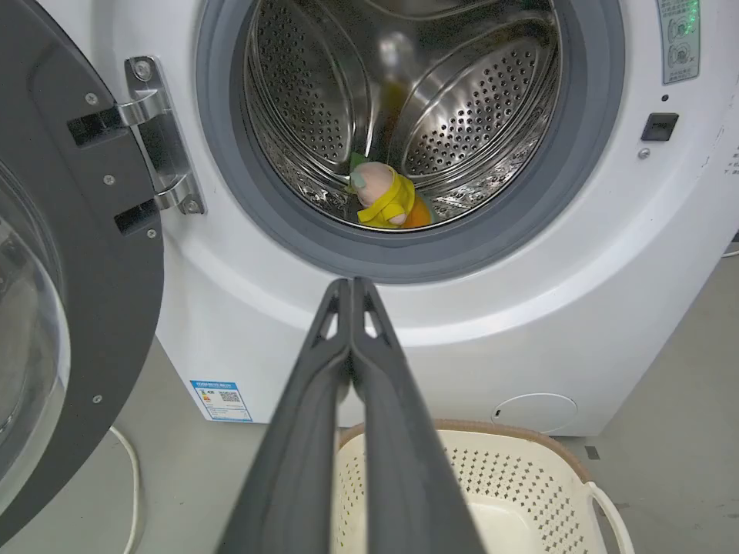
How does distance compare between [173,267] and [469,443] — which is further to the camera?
[469,443]

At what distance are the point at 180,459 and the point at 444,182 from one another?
26.21 inches

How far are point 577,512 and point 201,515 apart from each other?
19.41 inches

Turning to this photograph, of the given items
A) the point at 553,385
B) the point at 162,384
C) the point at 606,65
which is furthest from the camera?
the point at 162,384

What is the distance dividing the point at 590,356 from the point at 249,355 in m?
0.42

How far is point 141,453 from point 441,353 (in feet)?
1.72

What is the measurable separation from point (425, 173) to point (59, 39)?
1.966 feet

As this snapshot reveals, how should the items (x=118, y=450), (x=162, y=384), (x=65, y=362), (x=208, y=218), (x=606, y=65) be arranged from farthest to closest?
1. (x=162, y=384)
2. (x=118, y=450)
3. (x=208, y=218)
4. (x=606, y=65)
5. (x=65, y=362)

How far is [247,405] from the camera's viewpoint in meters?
0.57

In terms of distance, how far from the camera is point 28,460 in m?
0.22

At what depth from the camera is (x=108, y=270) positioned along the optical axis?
296 mm

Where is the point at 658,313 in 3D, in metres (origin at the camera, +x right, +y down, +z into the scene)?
(0.303, 0.039, 0.395)

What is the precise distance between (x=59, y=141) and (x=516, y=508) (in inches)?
24.74

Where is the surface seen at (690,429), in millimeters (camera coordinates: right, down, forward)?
(513, 245, 597)

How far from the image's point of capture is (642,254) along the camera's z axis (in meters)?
0.35

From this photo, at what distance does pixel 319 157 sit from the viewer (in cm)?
70.3

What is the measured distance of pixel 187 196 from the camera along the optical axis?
35.6cm

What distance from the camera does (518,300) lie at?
1.374 ft

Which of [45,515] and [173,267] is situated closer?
[173,267]

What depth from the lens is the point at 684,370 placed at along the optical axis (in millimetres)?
680

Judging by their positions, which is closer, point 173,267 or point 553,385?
point 173,267

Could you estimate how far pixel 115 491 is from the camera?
1.841ft

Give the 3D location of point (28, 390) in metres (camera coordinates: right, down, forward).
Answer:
(-0.240, 0.080, 0.252)
